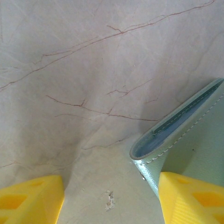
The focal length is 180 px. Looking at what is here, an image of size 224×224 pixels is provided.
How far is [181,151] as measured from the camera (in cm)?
9.1

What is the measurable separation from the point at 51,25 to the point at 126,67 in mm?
39

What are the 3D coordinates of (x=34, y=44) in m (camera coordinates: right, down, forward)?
(-0.032, -0.028, 0.074)

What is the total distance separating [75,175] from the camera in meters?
0.094

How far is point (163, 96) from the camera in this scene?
104 mm

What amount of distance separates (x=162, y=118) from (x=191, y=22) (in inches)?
2.18

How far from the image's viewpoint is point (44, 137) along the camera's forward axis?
84 millimetres

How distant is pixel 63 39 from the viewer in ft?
0.256

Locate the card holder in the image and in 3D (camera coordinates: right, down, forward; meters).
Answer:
(204, 135), at (0.048, 0.012, 0.096)

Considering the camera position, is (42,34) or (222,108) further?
(222,108)

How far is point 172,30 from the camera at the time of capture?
0.320ft

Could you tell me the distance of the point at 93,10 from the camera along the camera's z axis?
8.0 centimetres

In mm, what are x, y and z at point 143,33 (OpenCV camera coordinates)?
(16, -39, 92)

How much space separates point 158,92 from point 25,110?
6.8cm

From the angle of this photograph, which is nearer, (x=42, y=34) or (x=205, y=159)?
(x=42, y=34)

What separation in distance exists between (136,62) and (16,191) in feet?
0.258

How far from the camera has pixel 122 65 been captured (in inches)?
3.58
